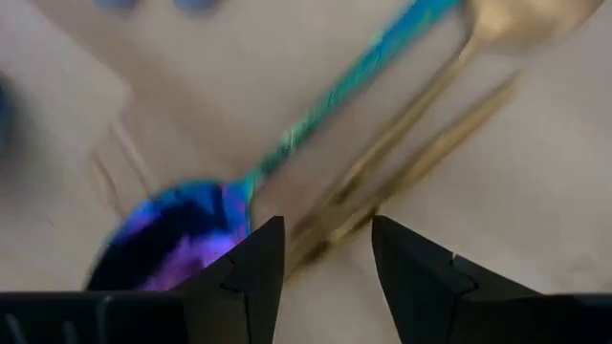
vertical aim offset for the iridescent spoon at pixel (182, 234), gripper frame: down by 0.6 cm
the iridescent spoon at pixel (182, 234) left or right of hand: left
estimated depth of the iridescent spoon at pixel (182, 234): 11.5 cm
